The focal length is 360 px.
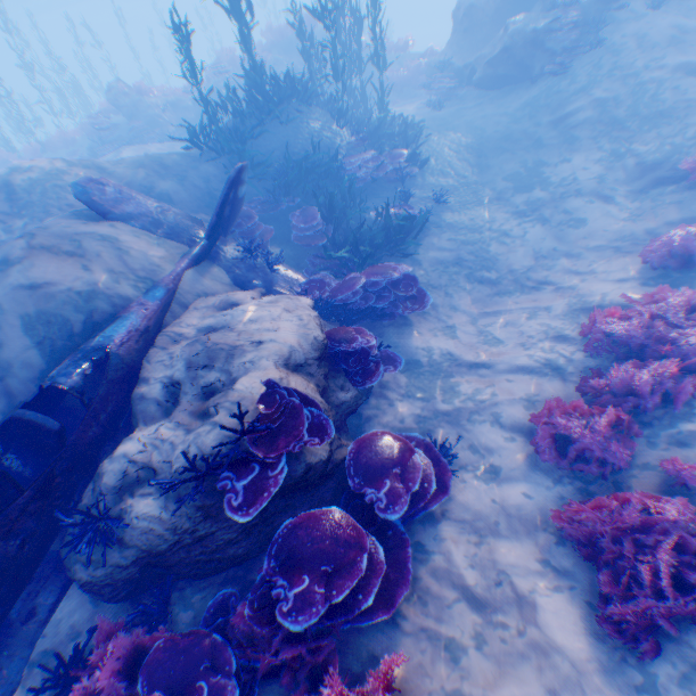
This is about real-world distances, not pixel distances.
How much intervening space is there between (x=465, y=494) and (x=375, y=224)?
776 centimetres

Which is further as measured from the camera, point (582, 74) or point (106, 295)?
point (582, 74)

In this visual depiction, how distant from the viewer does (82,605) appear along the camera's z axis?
175 inches

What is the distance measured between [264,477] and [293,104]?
12.4 m

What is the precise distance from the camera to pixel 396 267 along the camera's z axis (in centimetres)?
783

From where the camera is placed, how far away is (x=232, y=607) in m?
4.17

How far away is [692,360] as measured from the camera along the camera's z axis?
18.0 ft

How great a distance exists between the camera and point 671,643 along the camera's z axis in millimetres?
3616

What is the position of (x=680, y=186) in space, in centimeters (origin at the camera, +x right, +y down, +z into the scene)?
(816, -397, 903)

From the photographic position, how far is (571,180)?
34.0 ft

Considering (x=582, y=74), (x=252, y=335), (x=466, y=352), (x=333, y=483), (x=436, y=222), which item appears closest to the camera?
(x=333, y=483)

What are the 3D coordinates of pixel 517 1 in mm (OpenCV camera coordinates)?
(6697, -13693, 14394)

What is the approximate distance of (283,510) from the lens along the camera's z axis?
465cm

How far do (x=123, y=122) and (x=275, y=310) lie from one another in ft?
74.0

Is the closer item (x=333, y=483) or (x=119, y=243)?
(x=333, y=483)

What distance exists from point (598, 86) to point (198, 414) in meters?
14.6

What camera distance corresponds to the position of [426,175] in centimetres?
1188

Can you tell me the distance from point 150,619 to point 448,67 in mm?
20479

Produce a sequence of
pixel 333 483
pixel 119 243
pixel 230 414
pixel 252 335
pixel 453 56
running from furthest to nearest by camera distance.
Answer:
pixel 453 56, pixel 119 243, pixel 252 335, pixel 333 483, pixel 230 414

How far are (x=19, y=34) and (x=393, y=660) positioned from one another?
135ft

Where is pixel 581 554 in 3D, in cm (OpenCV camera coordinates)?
(281, 248, 445)

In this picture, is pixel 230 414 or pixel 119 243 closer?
pixel 230 414

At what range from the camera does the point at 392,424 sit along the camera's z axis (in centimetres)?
640
